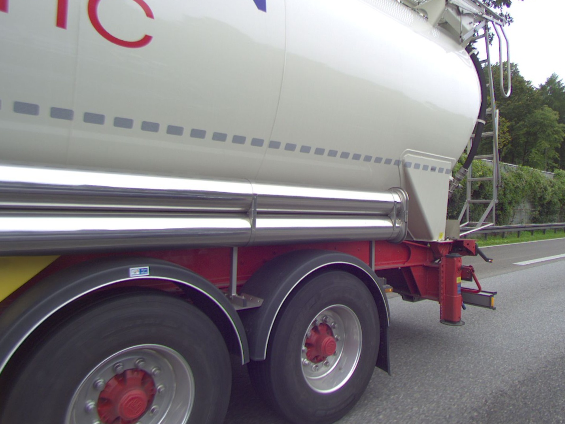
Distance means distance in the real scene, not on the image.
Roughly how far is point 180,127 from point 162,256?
2.16 metres

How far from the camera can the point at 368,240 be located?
3.37 metres

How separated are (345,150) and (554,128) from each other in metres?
56.4

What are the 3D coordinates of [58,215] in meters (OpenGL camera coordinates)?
(-1.78, -0.03, -3.31)

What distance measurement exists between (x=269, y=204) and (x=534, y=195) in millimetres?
29589

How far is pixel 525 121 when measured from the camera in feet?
153

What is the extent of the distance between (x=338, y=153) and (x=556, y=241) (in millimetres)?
20605

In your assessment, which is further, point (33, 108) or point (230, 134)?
point (230, 134)

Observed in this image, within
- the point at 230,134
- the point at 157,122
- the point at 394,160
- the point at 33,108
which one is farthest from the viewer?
the point at 394,160

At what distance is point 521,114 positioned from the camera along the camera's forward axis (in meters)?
50.3

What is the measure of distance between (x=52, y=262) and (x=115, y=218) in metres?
1.56

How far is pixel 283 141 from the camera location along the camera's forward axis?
2.51 meters

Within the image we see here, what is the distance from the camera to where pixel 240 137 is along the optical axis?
234cm

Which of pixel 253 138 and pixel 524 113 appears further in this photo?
pixel 524 113

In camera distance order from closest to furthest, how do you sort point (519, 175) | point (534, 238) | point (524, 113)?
point (534, 238), point (519, 175), point (524, 113)

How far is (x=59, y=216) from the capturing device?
3.35 meters

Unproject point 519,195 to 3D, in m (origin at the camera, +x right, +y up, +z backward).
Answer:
(14.63, 0.99, -23.05)

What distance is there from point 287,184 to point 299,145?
0.99 feet

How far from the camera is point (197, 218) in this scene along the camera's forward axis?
13.6ft

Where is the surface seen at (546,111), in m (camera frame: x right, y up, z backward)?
(33.41, 12.26, -46.90)

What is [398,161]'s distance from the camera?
133 inches

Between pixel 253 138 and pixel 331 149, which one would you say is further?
pixel 331 149

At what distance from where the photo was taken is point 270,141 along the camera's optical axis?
2.44 metres
